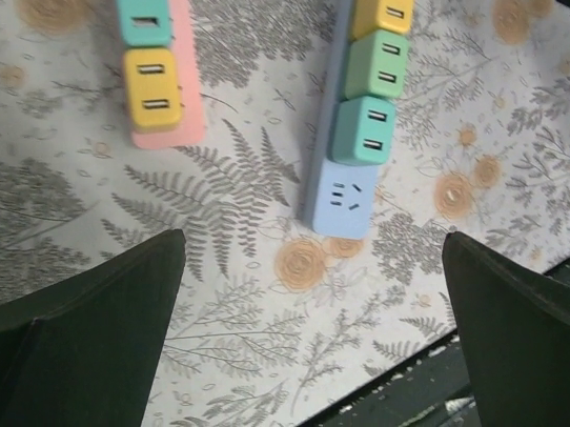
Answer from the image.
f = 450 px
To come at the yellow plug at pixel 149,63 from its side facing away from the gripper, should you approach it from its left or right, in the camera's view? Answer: Left
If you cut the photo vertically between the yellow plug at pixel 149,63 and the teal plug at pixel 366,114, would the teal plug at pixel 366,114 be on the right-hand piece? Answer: Yes
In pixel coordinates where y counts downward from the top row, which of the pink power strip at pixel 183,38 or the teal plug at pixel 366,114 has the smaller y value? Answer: The pink power strip
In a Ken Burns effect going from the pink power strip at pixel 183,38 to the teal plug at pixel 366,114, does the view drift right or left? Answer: Right
